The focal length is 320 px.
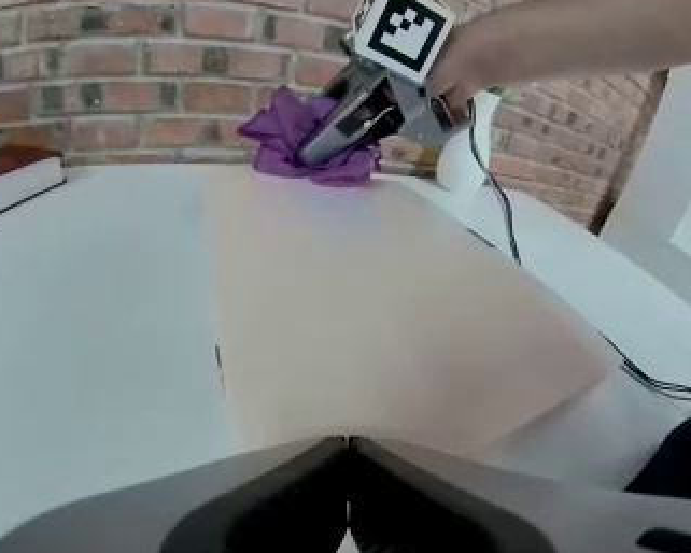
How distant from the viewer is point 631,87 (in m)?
0.81

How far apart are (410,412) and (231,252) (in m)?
0.14

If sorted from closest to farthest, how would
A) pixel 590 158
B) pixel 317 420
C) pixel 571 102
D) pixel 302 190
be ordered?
1. pixel 317 420
2. pixel 302 190
3. pixel 571 102
4. pixel 590 158

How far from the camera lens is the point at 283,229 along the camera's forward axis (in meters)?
0.24

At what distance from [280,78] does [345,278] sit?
1.551 feet

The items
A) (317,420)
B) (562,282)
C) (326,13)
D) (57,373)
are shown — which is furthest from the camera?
(326,13)

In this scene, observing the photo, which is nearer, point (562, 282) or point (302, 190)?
point (302, 190)

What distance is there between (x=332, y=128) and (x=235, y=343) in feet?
0.76

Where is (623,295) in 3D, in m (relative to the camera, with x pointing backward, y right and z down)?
(-0.427, 0.445, 0.030)

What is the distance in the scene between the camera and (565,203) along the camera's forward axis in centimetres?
101.2

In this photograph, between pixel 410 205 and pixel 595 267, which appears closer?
pixel 410 205

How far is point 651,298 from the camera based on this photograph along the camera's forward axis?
451 millimetres

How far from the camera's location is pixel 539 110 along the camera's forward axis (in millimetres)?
746

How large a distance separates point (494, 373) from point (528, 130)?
0.87m

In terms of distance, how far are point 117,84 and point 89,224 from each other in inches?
10.92

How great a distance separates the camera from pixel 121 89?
0.42 meters

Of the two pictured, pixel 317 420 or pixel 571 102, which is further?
pixel 571 102

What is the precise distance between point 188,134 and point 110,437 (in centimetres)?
50.9

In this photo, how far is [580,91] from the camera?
2.470 feet

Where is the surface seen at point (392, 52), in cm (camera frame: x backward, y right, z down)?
(-23.7, 3.8, -18.5)

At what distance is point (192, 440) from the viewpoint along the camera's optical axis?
0.16m

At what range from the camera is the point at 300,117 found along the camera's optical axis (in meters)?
0.30

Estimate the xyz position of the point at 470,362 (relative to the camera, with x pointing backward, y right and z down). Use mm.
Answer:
(-159, 65, 45)
